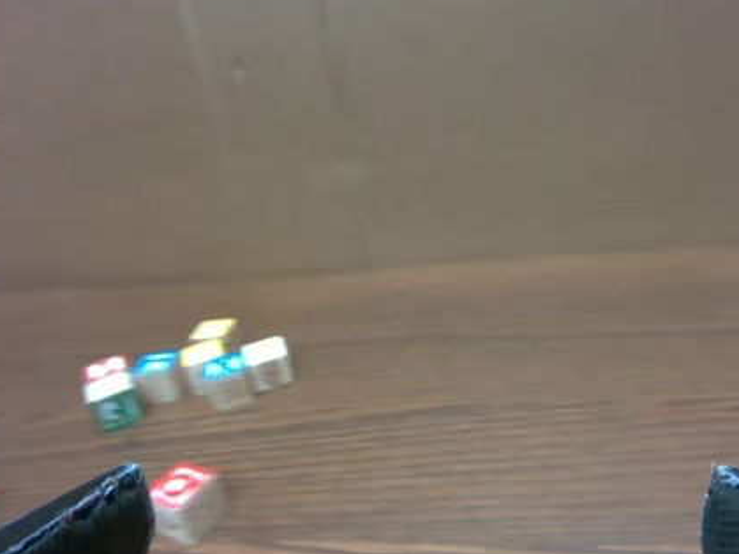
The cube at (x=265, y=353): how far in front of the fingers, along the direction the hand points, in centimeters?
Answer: Close to 31.6 centimeters.
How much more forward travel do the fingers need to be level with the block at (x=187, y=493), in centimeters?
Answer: 17.1 centimeters along the approach axis.
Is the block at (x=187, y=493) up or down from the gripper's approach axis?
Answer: Go down.
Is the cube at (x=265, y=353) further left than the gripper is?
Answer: Yes.
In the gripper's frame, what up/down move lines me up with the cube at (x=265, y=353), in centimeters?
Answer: It's 16.4 centimeters down.
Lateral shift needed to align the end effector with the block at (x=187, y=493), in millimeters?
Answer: That's 134 millimeters left.
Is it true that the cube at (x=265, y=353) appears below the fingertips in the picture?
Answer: No.
